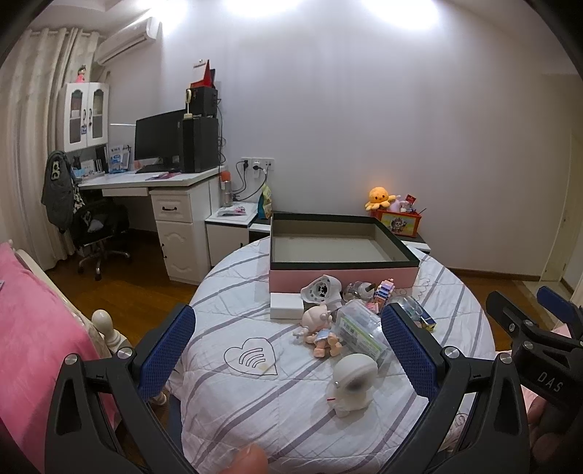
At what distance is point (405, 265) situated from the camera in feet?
1.222

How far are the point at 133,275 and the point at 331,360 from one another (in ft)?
5.766

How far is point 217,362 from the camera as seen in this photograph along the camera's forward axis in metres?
0.239

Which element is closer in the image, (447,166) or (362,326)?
(362,326)

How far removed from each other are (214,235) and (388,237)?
1.178 metres

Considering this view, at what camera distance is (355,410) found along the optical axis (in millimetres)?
184

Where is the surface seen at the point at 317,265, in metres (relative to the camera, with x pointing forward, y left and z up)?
(0.360, -0.052, -0.042)

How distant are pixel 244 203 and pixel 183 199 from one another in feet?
1.773

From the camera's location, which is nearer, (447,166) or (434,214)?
(447,166)

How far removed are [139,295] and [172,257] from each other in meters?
0.382

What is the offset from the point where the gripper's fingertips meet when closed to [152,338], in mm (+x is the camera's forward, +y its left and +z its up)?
(-58, 53, -5)

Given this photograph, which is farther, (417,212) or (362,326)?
(417,212)

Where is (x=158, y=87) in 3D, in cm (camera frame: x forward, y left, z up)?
(138.1, 111.3, 133.1)

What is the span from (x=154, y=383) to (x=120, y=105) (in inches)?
100.73

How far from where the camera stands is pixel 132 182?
1.179 metres

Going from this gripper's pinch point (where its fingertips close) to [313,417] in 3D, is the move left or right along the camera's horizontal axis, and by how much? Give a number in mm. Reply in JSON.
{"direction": "right", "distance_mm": 29}

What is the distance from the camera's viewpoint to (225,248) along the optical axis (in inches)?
57.95

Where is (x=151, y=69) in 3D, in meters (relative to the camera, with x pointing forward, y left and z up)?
(1.304, 1.222, 1.544)

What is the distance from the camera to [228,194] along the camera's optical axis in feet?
5.199

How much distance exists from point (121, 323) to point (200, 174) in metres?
1.062

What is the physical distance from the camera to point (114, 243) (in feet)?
5.525

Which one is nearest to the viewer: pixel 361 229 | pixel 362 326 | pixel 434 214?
pixel 362 326

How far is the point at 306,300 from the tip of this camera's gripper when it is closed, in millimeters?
216

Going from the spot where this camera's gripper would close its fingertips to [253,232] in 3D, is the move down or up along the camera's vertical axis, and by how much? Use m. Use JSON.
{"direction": "up", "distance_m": 0.085}

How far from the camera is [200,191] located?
4.262 feet

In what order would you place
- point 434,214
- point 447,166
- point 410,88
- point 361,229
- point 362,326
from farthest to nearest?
point 434,214 > point 447,166 > point 410,88 > point 361,229 > point 362,326

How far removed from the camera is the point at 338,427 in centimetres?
16.8
